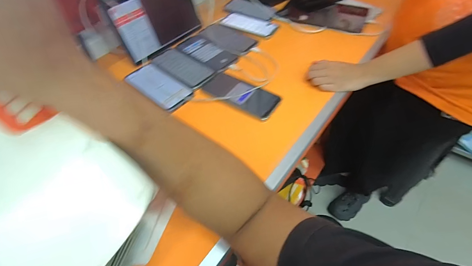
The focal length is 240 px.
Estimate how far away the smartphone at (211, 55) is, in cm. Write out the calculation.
Edges: (176, 47), (238, 58)
True size across the line of sight ≈ 16.4 cm
Size in the image = √((238 − 176)² + (58 − 47)²) = 63 px
Depth = focal length × true size ÷ size in the image = 240 × 16.4 ÷ 63 = 62.5 cm
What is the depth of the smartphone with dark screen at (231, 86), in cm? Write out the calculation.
Edges: (209, 80), (274, 110)
True size across the line of sight ≈ 15.5 cm
Size in the image = √((274 − 209)² + (110 − 80)²) = 72 px
Depth = focal length × true size ÷ size in the image = 240 × 15.5 ÷ 72 = 51.7 cm
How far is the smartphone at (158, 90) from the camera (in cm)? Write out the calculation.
Edges: (134, 71), (183, 103)
True size across the line of sight ≈ 13.4 cm
Size in the image = √((183 − 134)² + (103 − 71)²) = 59 px
Depth = focal length × true size ÷ size in the image = 240 × 13.4 ÷ 59 = 54.5 cm
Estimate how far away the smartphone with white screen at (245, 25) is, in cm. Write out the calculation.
Edges: (223, 18), (275, 31)
True size across the line of sight ≈ 15.8 cm
Size in the image = √((275 − 223)² + (31 − 18)²) = 54 px
Depth = focal length × true size ÷ size in the image = 240 × 15.8 ÷ 54 = 70.2 cm
